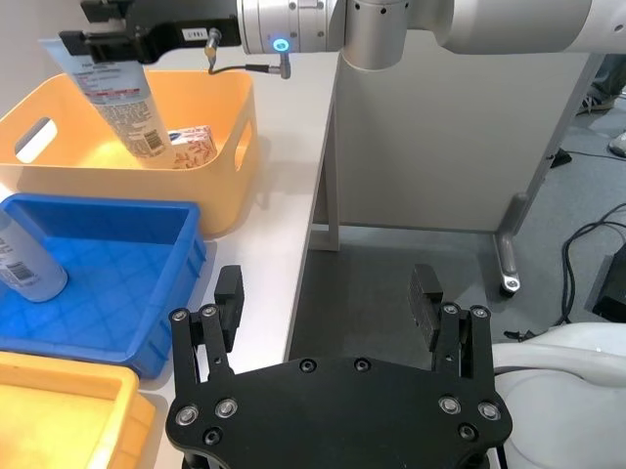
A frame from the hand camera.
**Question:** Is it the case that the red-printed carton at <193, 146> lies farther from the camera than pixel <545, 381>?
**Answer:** No

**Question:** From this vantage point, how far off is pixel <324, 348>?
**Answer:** Looks like 1.080 metres.

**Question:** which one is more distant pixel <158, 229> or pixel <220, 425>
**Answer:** Pixel <158, 229> is further.

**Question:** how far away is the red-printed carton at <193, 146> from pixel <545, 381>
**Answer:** It's about 0.704 metres.

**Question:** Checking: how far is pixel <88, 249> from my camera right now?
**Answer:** Roughly 0.459 metres from the viewpoint.

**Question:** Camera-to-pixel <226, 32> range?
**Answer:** The depth is 0.325 metres.

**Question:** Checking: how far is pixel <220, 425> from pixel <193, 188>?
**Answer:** approx 0.319 metres

